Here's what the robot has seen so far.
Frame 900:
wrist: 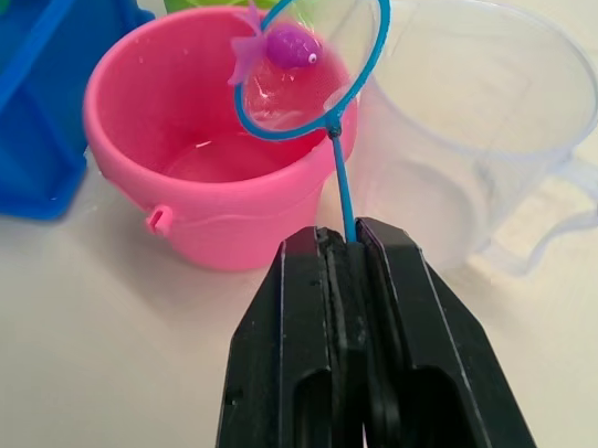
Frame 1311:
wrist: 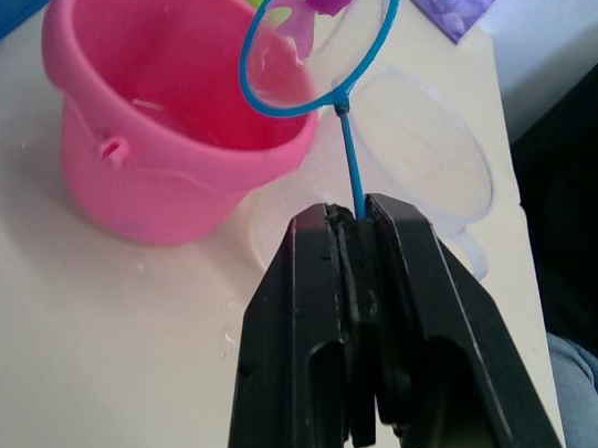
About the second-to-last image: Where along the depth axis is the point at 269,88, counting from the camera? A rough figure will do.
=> Approximately 20 cm.
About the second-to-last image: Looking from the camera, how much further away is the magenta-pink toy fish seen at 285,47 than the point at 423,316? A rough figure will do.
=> Approximately 12 cm.
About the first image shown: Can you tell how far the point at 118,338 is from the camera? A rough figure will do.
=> Approximately 23 cm.
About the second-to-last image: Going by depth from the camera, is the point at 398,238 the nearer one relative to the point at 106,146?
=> Yep.
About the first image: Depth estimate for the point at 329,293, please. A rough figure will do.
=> Approximately 7 cm.
